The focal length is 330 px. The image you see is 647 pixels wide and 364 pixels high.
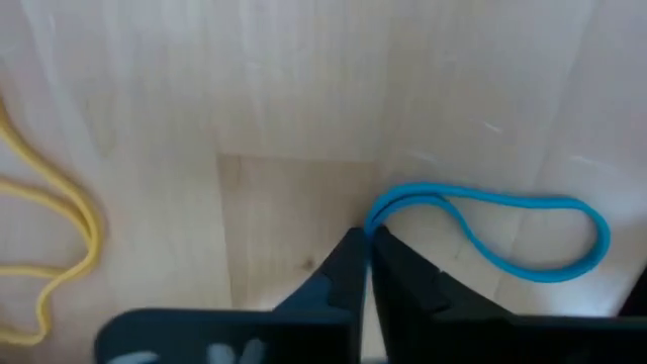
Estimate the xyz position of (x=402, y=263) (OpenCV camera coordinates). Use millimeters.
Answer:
(18, 18, 78)

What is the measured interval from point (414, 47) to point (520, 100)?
27 mm

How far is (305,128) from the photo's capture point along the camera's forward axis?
7.9 cm

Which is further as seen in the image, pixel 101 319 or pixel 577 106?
pixel 101 319

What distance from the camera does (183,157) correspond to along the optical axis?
85 mm

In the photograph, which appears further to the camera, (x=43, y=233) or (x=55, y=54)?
(x=43, y=233)

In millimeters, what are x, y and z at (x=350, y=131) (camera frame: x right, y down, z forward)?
(6, -13, 79)

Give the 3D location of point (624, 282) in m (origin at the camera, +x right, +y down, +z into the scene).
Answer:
(0.085, 0.028, 0.092)

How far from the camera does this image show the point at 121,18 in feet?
0.236

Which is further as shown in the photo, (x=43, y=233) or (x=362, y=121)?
(x=43, y=233)

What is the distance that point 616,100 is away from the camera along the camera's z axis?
7.2 centimetres

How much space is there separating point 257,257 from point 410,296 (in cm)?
5.1

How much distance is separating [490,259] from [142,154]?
99 millimetres

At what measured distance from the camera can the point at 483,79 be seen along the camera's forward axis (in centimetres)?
7.2

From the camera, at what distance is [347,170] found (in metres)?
0.084

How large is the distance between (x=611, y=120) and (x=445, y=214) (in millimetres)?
42

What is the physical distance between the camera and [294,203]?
3.49 inches

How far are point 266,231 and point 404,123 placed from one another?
48 millimetres

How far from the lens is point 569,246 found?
89 mm

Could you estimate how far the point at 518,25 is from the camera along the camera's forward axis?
0.067 metres
